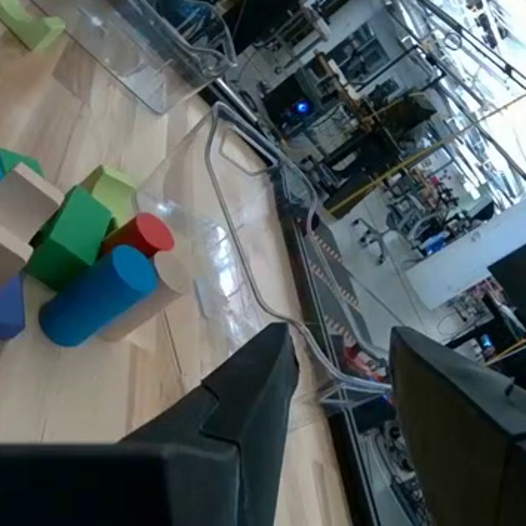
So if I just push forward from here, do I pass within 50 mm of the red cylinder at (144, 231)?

No.

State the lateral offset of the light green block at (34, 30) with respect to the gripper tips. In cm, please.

Left 23 cm.

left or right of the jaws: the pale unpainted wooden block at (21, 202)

Left.

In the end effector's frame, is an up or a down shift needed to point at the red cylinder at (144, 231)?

Down.

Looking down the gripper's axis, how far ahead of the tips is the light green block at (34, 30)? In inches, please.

14 in.

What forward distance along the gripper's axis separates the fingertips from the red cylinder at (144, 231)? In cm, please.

18 cm.

